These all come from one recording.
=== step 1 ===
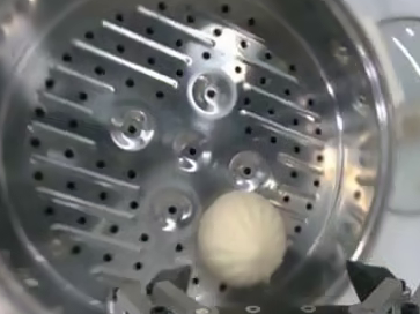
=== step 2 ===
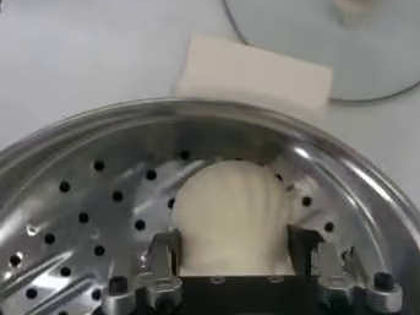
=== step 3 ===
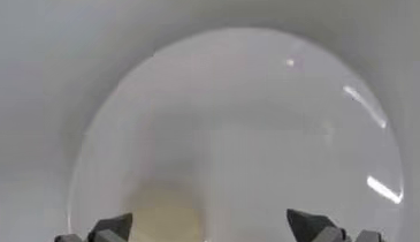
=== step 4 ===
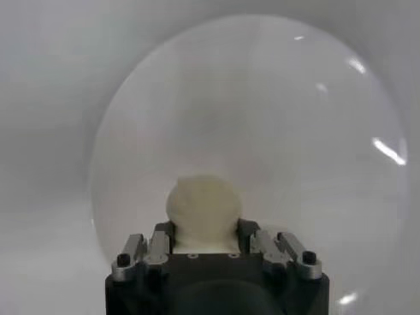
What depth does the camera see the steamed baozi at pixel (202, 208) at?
22.4 cm

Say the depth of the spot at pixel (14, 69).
24.8 cm

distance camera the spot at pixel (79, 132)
26.0 cm

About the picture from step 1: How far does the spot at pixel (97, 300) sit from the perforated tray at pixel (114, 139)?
12.9 cm

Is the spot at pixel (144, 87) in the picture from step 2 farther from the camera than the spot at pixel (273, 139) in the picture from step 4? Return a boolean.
True

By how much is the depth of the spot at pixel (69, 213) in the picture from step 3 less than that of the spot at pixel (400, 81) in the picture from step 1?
21.6 cm

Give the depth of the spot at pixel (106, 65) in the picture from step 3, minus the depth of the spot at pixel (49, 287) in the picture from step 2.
7.8 cm

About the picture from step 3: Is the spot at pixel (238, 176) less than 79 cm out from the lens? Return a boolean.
True

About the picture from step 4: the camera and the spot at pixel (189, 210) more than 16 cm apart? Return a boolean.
True

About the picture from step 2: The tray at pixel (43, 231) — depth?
25.7 cm

